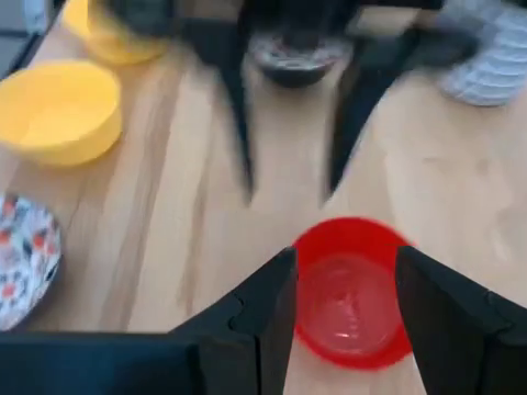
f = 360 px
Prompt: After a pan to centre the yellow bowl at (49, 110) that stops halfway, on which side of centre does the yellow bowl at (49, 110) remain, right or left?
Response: Left

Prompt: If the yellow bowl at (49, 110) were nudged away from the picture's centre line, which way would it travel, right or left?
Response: Left

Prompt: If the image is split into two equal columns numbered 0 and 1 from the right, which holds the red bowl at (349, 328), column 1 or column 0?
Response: Column 0

